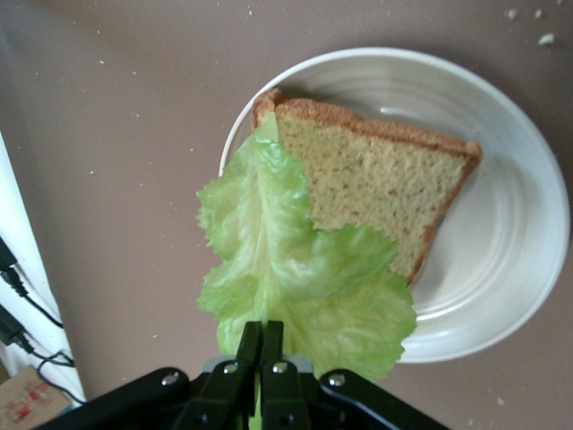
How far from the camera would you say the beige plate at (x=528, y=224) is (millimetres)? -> 170 mm from the camera.
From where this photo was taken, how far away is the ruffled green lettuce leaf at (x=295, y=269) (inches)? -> Roughly 6.1 in from the viewpoint.
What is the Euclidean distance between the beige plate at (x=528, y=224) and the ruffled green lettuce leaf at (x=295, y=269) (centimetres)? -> Somewhere around 11.9 cm.
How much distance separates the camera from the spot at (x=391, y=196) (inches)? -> Looks like 7.2 in.
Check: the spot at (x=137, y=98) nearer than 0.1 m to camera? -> No
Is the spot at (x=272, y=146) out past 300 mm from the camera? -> No
